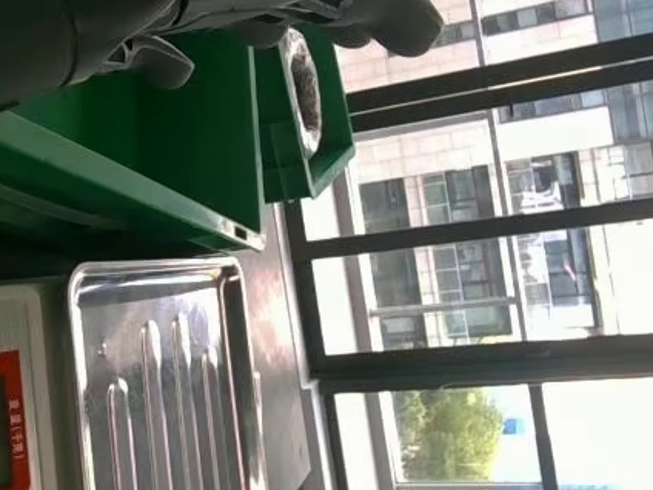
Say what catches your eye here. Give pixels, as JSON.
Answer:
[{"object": "green crate", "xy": [125, 159]}, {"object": "scale", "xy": [110, 421]}]

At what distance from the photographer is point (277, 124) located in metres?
0.626

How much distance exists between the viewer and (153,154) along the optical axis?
525mm

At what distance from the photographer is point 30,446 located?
293 millimetres

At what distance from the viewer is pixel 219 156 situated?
0.513 meters

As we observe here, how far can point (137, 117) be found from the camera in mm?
538
